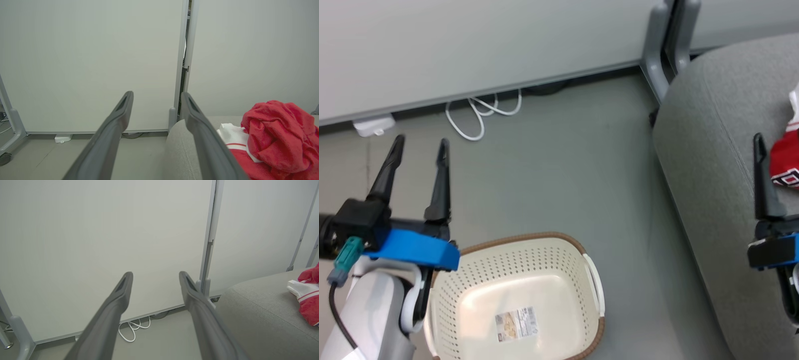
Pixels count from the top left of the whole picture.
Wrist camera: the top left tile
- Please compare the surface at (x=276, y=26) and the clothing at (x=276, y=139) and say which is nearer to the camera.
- the clothing at (x=276, y=139)
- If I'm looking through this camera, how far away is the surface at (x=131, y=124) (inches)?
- 30.4 inches
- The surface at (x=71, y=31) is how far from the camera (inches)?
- 22.3 inches
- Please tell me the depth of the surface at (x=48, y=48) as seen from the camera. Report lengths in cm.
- 58.2 centimetres
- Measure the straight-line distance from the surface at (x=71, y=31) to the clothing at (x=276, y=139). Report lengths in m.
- 0.804 metres
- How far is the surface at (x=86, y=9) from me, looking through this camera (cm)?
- 54.1 centimetres
